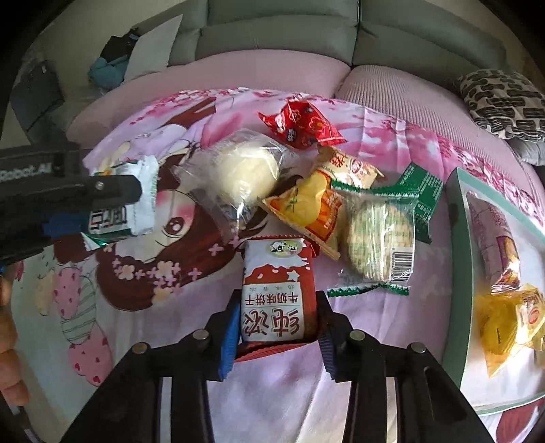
From the viewpoint of this photo, the pink cartoon blanket at (127, 306) is 131 mm away.
Measured across, the red-and-white biscuit packet at (279, 319) comes to 37 mm.
The camera sees the red-and-white biscuit packet at (279, 319) at a depth of 97 mm.
Straight-line distance, the pink cartoon blanket at (127, 306) to the red-and-white biscuit packet at (279, 319): 126 mm.
